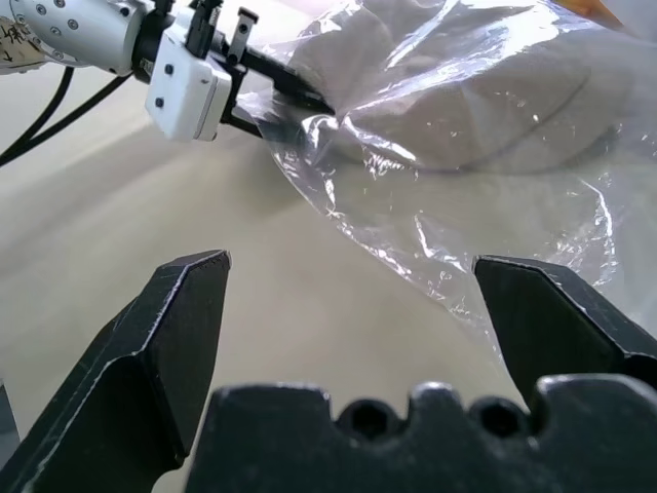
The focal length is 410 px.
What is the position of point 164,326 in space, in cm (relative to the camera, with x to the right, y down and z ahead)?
(-2.5, 1.3, 6.3)

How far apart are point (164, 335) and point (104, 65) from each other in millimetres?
250

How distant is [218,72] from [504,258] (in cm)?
18.9

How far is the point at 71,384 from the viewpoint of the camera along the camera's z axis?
55 millimetres

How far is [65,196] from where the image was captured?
290 mm

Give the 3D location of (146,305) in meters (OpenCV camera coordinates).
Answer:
(-0.029, 0.010, 0.067)

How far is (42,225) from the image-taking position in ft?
0.907

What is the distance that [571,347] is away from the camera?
67 mm

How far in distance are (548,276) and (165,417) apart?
70mm

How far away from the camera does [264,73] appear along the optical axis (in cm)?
25.2

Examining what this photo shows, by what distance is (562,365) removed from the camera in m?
0.069

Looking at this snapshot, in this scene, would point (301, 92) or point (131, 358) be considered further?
point (301, 92)

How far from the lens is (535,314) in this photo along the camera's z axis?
2.99 inches

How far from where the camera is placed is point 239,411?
0.049 m

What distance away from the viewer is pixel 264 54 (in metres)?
0.250

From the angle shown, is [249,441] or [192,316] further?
[192,316]

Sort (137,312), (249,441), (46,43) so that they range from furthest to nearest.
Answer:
(46,43) → (137,312) → (249,441)

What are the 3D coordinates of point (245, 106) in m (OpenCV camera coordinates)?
(-0.051, -0.093, 0.270)

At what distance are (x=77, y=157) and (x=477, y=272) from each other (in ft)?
1.053

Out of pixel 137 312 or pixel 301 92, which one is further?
pixel 301 92

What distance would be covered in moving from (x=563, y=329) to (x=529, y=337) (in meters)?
0.010

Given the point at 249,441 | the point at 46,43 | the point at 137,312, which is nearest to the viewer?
the point at 249,441
